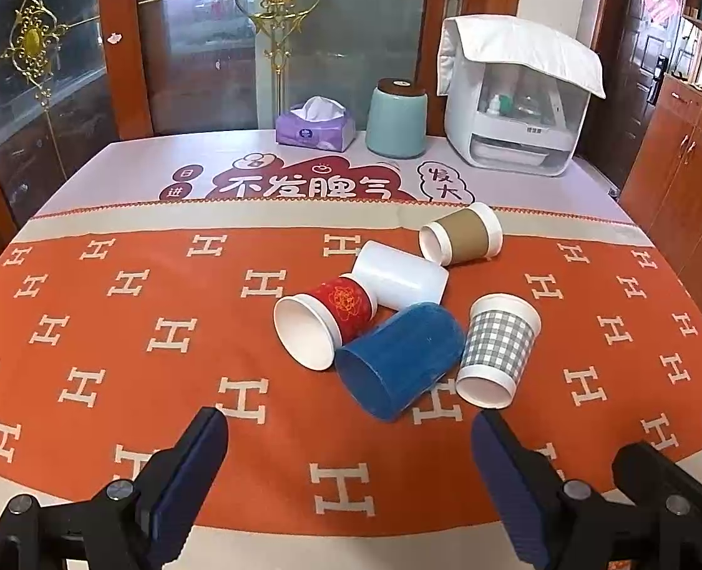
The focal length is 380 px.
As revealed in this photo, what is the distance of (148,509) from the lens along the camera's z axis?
68 mm

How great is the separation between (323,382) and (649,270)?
586 mm

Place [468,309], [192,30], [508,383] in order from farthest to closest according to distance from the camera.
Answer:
[192,30], [468,309], [508,383]

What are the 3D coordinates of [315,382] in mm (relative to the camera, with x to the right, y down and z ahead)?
(-33, 91, 348)

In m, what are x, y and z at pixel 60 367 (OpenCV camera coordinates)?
(-0.322, 0.086, 0.329)

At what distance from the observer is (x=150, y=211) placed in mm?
544

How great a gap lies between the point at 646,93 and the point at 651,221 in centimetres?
133.7

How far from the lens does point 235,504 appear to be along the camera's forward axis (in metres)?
0.257

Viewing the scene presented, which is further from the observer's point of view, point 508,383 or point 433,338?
point 433,338

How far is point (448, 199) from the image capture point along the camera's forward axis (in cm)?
61.1

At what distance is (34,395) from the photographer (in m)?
0.297

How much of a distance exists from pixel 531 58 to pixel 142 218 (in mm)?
702

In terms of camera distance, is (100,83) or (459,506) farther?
(100,83)

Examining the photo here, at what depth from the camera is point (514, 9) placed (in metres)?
0.617

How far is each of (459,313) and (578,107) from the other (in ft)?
1.806

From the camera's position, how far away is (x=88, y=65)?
5.123 ft

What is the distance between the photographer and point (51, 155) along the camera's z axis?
1.304 meters

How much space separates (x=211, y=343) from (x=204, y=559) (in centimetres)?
21.4

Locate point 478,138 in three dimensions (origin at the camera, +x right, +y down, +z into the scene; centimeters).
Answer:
(24.2, -28.1, 66.7)

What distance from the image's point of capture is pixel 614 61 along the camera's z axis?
241.5 cm

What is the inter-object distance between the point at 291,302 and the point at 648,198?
248.8cm

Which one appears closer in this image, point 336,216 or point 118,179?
point 336,216

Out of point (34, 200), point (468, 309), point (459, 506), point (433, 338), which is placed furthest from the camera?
point (34, 200)
